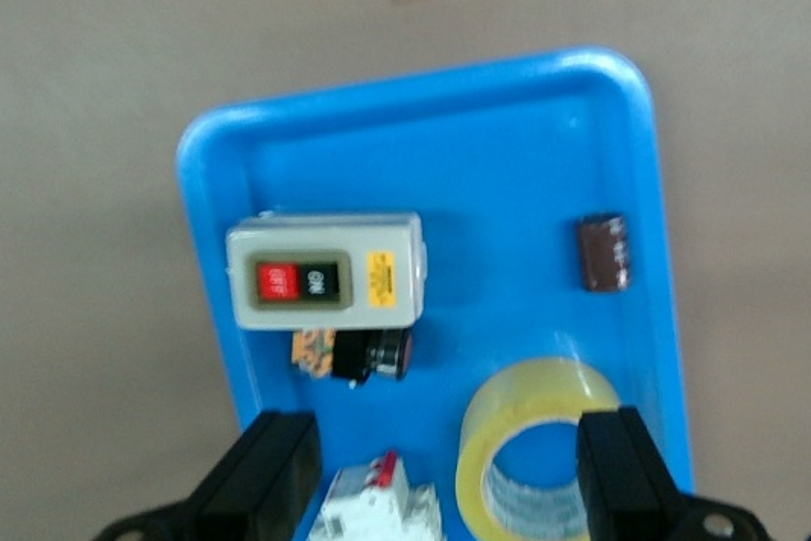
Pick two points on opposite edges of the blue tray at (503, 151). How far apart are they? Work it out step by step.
Actual size ≈ 26.3 cm
Edges: (224, 364), (671, 292)
Apparent size = sqrt((671 - 224)^2 + (364 - 292)^2) = 453 px
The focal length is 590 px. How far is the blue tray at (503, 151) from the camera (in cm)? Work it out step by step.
Depth = focal length * actual size / apparent size = 590 * 26.3 / 453 = 34.3 cm
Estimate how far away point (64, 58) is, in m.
0.34
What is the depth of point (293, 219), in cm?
32.2
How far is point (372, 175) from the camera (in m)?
0.35
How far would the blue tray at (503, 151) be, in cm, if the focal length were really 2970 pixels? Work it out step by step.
Depth = focal length * actual size / apparent size = 2970 * 26.3 / 453 = 172.4 cm
